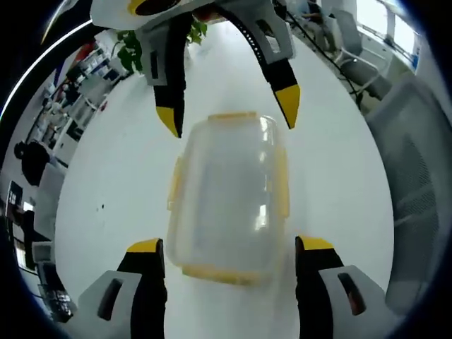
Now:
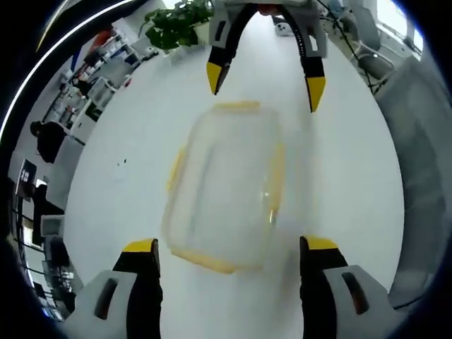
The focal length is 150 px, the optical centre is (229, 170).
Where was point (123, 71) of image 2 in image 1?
[102, 88]
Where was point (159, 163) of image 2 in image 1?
[135, 215]
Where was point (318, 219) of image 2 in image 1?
hidden
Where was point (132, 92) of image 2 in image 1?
[106, 120]
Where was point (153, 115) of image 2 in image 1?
[125, 154]
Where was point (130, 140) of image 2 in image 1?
[105, 182]
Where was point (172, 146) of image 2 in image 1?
[146, 197]
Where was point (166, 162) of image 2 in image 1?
[142, 215]
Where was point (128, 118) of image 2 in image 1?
[102, 153]
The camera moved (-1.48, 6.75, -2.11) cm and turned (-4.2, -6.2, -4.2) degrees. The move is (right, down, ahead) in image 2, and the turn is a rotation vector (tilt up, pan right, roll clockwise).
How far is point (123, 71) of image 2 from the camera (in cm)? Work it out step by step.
Same point in image 1: (102, 88)
Lens distortion: too large to triangulate
Depth by eye ≈ 139.8 cm
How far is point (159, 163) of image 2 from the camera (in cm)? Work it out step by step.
Same point in image 1: (135, 215)
Lens distortion: too large to triangulate
Depth by eye ≈ 27.1 cm
